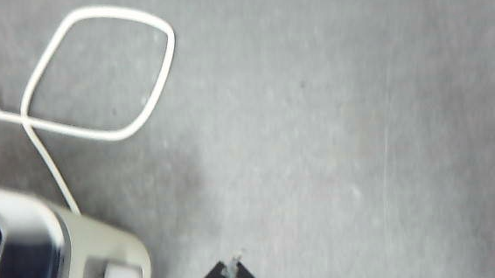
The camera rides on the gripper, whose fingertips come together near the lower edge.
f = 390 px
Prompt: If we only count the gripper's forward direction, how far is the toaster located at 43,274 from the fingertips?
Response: 100 mm

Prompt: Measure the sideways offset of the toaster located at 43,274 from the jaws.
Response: left by 122 mm

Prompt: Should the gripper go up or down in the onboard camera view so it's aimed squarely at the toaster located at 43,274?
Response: down

